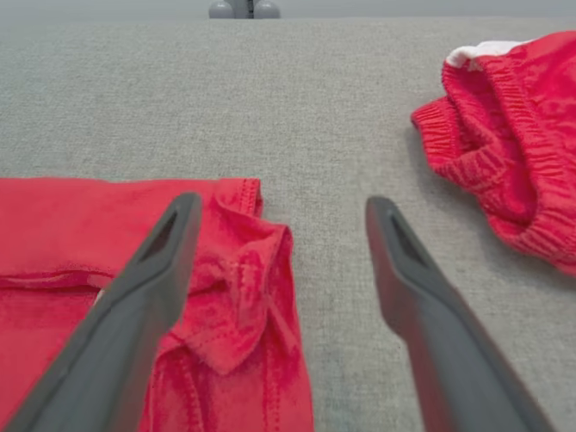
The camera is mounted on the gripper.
camera to the spot at pixel (561, 298) distance pls
(A) 32.2in (B) 3.2in (C) 14.9in (D) 6.9in
D

Tell me the distance between the camera and the spot at pixel (502, 391).
(A) 1.6in (B) 2.5in
B

The spot at pixel (1, 143) or the spot at pixel (530, 153), farther from camera?
(A) the spot at pixel (1, 143) (B) the spot at pixel (530, 153)
A

Given 20in, is the spot at pixel (157, 36) nearer the camera than that?
(A) No (B) Yes
B

The spot at pixel (502, 391) to the spot at pixel (1, 143), how far?
(A) 118.9in (B) 54.2in (C) 24.7in (D) 11.2in
D

So how far away from us is the spot at pixel (73, 132) in this picture?
(A) 9.9in (B) 20.3in
A

